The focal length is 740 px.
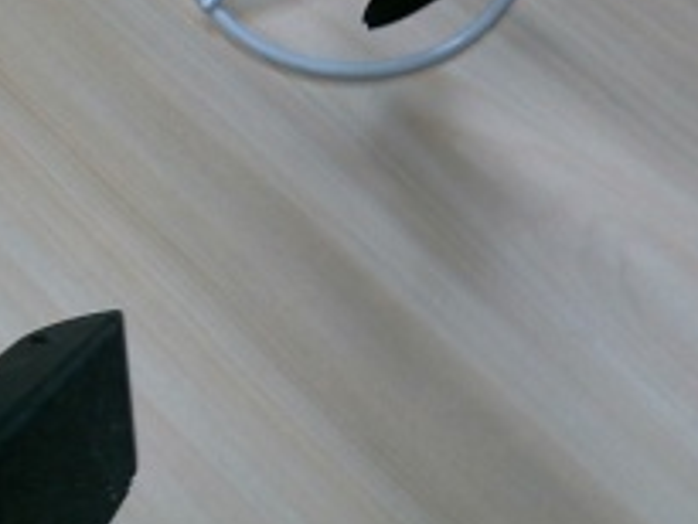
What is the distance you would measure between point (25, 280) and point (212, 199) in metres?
0.069

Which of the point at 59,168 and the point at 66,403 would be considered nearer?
the point at 66,403

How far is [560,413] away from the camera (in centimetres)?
23.4

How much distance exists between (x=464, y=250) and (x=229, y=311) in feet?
0.271

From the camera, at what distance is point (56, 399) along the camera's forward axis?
0.076 metres

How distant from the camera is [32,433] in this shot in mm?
71

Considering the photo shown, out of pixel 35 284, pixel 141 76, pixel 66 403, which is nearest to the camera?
pixel 66 403

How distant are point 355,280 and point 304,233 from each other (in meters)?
0.025

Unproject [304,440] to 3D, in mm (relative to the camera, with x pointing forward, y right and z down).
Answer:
(236, -14, 57)

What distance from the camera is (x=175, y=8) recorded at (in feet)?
0.965

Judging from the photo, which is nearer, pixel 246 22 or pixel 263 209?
pixel 263 209

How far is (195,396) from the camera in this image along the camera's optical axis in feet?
0.796

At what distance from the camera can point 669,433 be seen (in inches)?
9.08

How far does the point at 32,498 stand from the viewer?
7.1cm

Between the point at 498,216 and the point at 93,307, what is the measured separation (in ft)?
0.467

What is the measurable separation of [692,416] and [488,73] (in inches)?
5.57

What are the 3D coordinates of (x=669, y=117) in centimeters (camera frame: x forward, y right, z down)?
(26.7, 11.7, -5.3)

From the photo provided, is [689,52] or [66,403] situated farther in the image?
[689,52]

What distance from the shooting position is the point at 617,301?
0.806 feet

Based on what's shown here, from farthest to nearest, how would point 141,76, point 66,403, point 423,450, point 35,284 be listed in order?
point 141,76 → point 35,284 → point 423,450 → point 66,403

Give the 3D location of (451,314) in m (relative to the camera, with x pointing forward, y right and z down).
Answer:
(0.247, 0.035, 0.018)

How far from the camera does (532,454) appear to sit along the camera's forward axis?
0.757 ft

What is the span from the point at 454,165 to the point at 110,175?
0.123 metres
